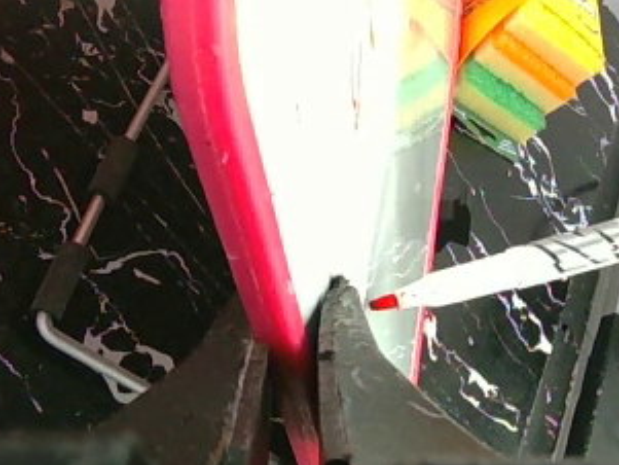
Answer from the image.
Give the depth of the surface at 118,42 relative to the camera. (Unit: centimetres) 32.3 centimetres
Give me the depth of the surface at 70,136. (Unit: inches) 11.5 inches
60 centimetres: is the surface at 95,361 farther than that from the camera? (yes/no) no
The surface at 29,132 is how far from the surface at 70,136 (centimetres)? 1.6 centimetres
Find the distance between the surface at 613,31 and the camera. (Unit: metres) 0.707 metres
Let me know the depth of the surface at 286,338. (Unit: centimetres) 11.2 centimetres
